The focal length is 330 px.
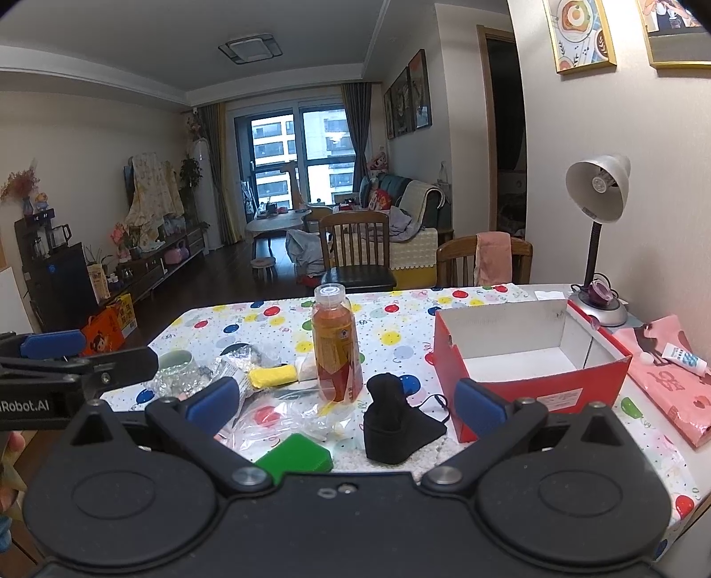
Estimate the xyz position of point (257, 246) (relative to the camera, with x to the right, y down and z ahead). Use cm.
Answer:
(-106.9, -65.5, 368.9)

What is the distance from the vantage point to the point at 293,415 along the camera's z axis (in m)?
0.48

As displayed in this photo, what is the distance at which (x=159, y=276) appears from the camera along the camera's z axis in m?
3.08

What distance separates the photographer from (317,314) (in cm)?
45.6

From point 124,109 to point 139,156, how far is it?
63.3 centimetres

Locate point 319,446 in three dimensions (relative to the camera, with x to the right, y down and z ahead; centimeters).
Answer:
(-3.9, 17.9, 38.6)

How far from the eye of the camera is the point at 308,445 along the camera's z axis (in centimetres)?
38.7

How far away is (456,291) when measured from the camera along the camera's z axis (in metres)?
0.84

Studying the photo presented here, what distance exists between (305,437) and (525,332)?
42.2cm

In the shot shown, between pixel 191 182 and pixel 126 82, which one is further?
pixel 191 182

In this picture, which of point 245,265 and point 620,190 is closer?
point 620,190

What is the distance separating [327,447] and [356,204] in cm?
421.3

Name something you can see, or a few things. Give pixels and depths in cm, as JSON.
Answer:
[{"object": "black mask", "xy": [393, 420], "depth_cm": 37.1}, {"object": "red box", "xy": [533, 387], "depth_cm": 34.6}]

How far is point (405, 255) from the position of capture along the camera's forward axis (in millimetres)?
2119

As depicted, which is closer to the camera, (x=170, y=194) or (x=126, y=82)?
(x=126, y=82)

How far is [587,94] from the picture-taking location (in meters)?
0.66

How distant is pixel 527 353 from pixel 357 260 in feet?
5.36

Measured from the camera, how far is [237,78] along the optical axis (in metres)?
3.54
